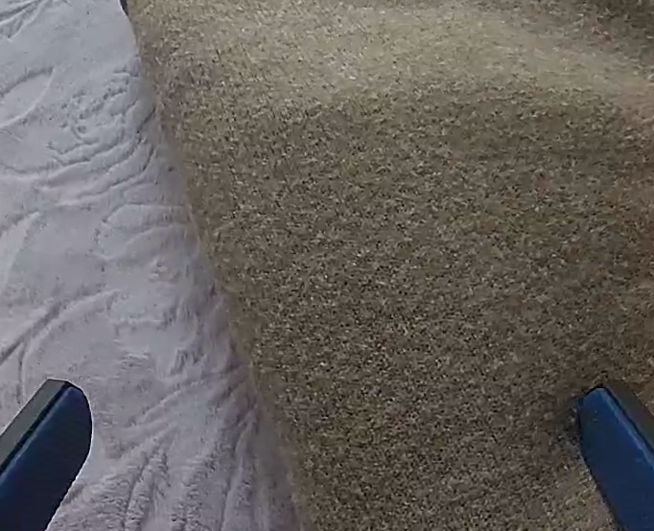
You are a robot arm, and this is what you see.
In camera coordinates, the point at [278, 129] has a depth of 5.6 in.
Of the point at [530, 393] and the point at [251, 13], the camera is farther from the point at [251, 13].
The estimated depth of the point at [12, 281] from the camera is 6.3 in.
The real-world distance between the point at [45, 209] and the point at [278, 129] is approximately 3.3 in.
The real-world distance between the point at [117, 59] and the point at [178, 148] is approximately 2.8 in.
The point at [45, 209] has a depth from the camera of 6.7 in.
